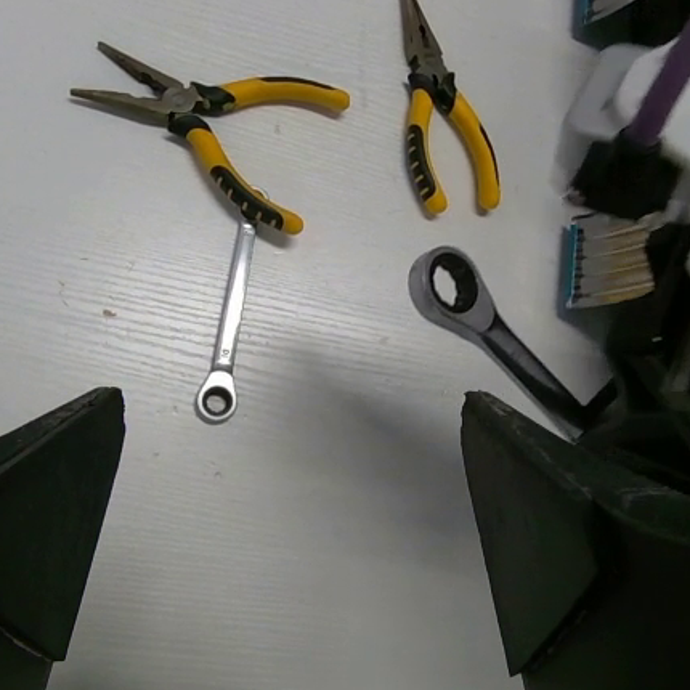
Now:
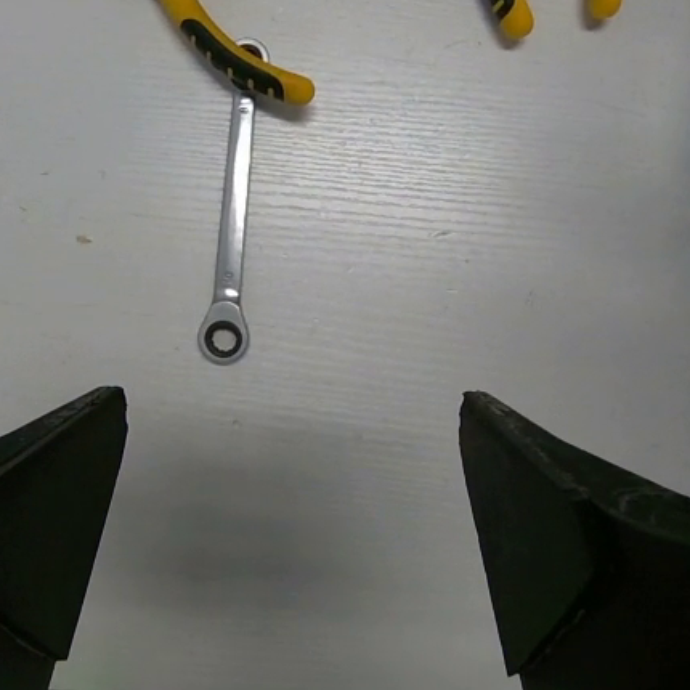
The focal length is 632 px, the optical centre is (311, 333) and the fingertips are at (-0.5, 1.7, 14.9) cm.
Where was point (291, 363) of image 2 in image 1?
[267, 427]
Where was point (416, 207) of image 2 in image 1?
[365, 318]
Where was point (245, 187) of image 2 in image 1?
[242, 289]
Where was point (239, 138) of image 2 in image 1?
[241, 253]
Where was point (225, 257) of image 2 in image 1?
[223, 338]
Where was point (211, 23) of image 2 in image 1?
[234, 171]
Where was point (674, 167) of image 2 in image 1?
[535, 310]
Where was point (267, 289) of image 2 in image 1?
[253, 368]
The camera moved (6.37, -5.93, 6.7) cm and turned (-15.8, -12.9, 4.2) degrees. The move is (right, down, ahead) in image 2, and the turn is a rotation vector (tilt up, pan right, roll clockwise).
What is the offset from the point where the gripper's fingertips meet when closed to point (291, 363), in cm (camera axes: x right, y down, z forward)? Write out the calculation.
Match in image 1: (267, 427)
Lens distortion: small
Corrected for the turn = (267, 427) rotated by (15.8, 12.9, -4.2) degrees = (411, 249)
Shift in x = 411 - 291 = 120 px
Pixels from centre = 411 - 311 = 100 px
Depth = (focal length × move right - pixels from centre × move ahead) / shift = (632 × 6.37 - 100 × 6.7) / 120 = (4025.84 - 670) / 120 = 3355.84 / 120 = 28.0 cm
Right of the camera = (x - centre x) × depth / focal length = (291 - 311) × 28.0 / 632 = -0.9 cm
Down from the camera = (y - centre y) × depth / focal length = (363 - 333) × 28.0 / 632 = 1.3 cm
Offset = (right, down, depth) - fingertips = (-0.9, 1.3, 28.0) - (-0.5, 1.7, 14.9) = (-0.4, -0.4, 13.1) cm
Is that point where the fingertips would close? no
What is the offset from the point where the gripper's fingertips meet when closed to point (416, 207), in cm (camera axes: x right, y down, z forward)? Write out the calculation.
Match in image 1: (365, 318)
Lens distortion: small
Corrected for the turn = (365, 318) rotated by (15.8, 12.9, -4.2) degrees = (513, 122)
Shift in x = 513 - 416 = 97 px
Pixels from centre = 513 - 311 = 202 px
Depth = (focal length × move right - pixels from centre × move ahead) / shift = (632 × 6.37 - 202 × 6.7) / 97 = (4025.84 - 1353.4) / 97 = 2672.44 / 97 = 27.6 cm
Right of the camera = (x - centre x) × depth / focal length = (416 - 311) × 27.6 / 632 = 4.6 cm
Down from the camera = (y - centre y) × depth / focal length = (207 - 333) × 27.6 / 632 = -5.5 cm
Offset = (right, down, depth) - fingertips = (4.6, -5.5, 27.6) - (-0.5, 1.7, 14.9) = (5.1, -7.2, 12.7) cm
Is that point where the fingertips would close? no
